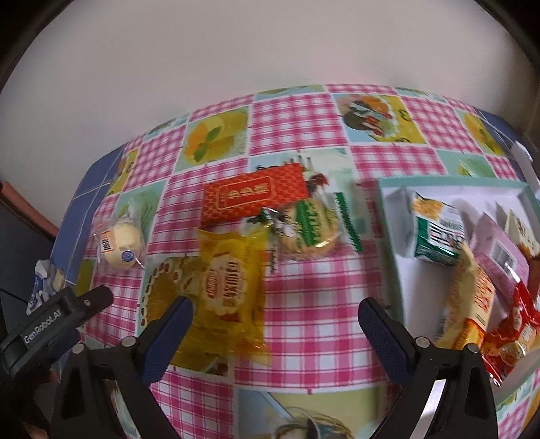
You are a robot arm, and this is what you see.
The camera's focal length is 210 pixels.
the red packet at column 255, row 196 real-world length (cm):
11.2
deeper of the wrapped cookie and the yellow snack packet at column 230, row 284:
wrapped cookie
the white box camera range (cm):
14.9
